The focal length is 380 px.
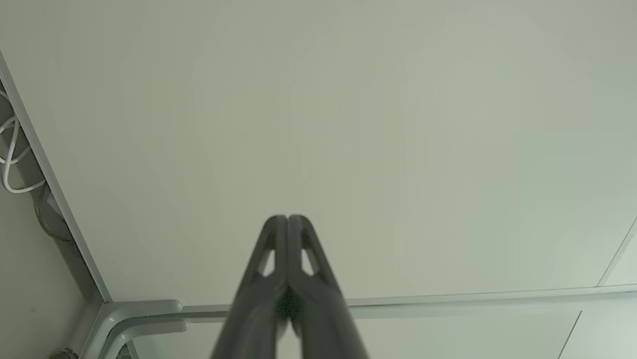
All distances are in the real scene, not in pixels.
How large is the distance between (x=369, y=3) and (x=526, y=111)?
329 millimetres

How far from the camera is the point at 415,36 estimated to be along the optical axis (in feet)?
1.928

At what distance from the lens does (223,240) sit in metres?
0.763

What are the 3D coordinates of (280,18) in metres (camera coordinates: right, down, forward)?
(-0.057, -0.236, 0.560)

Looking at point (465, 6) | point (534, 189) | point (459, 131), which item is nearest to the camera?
point (465, 6)

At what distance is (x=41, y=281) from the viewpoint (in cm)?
70.6

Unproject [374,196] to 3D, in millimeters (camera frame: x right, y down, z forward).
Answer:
(106, 33, 732)

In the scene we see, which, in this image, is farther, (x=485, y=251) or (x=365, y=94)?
(x=485, y=251)

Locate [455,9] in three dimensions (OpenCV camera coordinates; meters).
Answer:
(0.200, -0.249, 0.571)

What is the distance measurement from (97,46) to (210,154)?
239mm

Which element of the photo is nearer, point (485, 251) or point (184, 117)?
point (184, 117)

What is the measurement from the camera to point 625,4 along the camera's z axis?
582 millimetres

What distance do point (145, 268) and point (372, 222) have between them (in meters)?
0.501

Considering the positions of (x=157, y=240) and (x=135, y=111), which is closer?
(x=135, y=111)

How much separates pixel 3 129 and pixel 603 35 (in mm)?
1016

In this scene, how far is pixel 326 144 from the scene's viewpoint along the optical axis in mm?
668

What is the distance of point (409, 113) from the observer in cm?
65.0

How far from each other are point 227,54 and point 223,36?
0.026 m

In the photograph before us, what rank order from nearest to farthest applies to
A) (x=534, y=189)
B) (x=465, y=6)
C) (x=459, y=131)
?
(x=465, y=6) → (x=459, y=131) → (x=534, y=189)

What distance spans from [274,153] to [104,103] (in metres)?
0.293

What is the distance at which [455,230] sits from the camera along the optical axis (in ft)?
2.579

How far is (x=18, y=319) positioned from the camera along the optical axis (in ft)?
2.077

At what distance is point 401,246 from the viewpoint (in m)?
0.801
